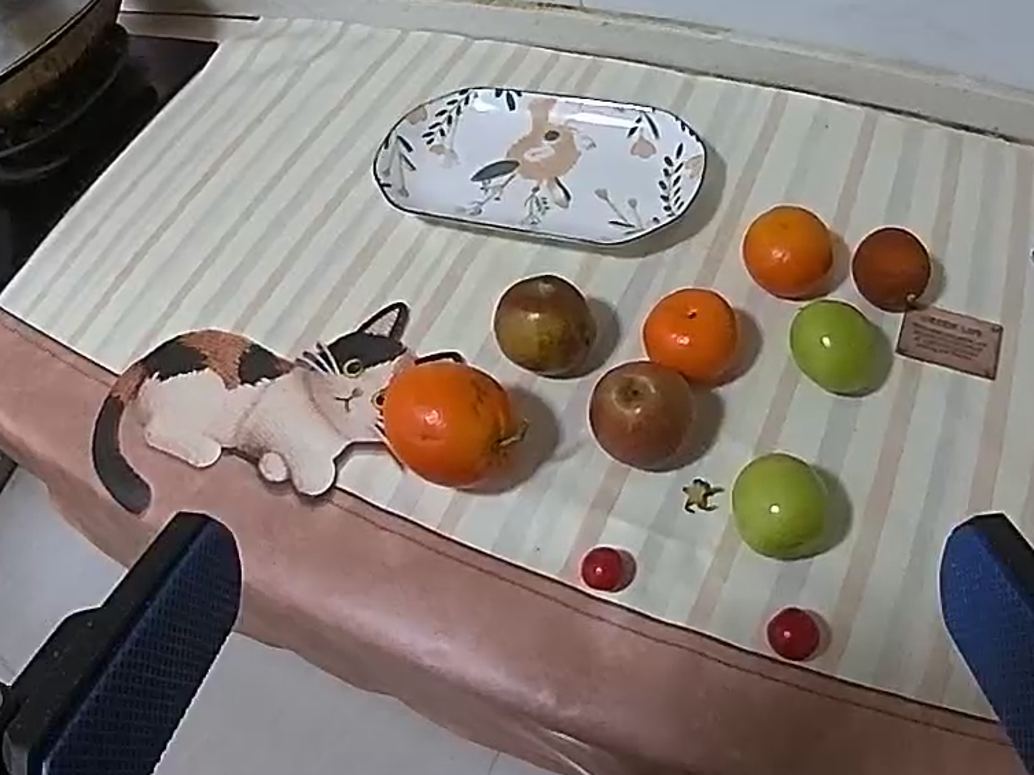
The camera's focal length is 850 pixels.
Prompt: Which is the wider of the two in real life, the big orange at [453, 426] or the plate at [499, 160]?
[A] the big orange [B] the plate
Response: [B] the plate

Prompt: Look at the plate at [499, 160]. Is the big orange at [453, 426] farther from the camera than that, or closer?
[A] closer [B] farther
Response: [A] closer

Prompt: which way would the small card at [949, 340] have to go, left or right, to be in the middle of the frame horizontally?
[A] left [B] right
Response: [A] left

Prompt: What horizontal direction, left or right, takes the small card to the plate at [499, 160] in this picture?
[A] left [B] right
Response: [A] left

